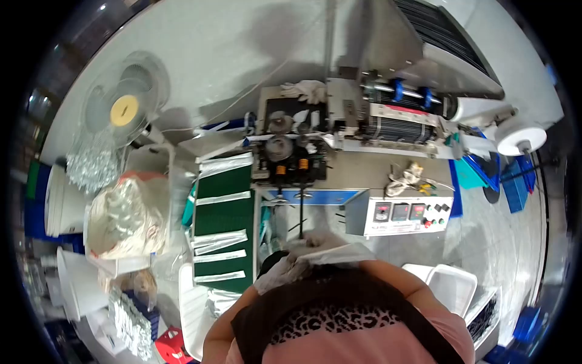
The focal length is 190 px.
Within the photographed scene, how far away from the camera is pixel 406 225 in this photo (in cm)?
67.2

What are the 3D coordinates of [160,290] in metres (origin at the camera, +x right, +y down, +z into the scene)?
(-1.176, 0.840, 1.147)

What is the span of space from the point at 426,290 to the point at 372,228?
423 millimetres

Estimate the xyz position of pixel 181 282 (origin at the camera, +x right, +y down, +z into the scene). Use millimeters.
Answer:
(-619, 482, 794)

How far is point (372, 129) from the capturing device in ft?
1.803

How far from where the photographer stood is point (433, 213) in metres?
0.643

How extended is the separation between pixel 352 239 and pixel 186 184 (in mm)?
1170

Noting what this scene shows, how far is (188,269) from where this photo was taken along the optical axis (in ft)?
2.780

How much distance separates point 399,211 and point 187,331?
128.6cm

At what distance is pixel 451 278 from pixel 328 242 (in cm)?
131.8

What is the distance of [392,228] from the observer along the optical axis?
68.2 centimetres

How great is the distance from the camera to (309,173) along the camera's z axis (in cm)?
65.1

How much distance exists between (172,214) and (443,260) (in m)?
1.976

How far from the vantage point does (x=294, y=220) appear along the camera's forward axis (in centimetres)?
124.1

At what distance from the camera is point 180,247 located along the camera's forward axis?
1.222m

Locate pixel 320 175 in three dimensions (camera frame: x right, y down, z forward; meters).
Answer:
(0.091, -0.068, 0.660)

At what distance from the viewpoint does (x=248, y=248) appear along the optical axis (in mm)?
767
